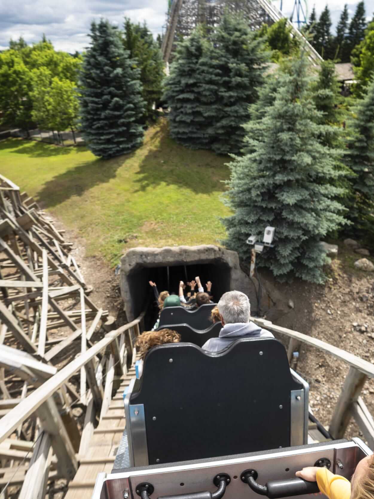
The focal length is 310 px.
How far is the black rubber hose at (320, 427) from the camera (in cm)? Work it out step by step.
Edges: (308, 412), (333, 439)
Physical size ≈ 33.7 cm
Size in pixels = √((333 - 308)² + (439 - 412)²) = 37 px
Depth = focal length × physical size / size in pixels = 310 × 33.7 / 37 = 282.4 cm
